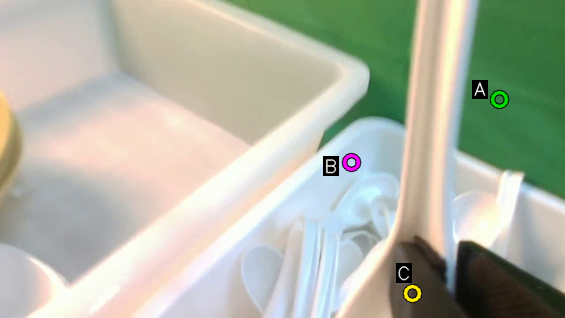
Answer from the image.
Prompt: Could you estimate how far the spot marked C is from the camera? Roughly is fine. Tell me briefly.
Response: That's 0.08 m.

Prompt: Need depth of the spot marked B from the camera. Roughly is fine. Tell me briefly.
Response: That's 0.39 m.

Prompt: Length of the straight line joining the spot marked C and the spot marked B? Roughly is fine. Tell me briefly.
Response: Somewhere around 0.31 m.

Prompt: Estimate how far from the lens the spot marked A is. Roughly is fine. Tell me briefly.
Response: The camera is 0.33 m from the spot marked A.

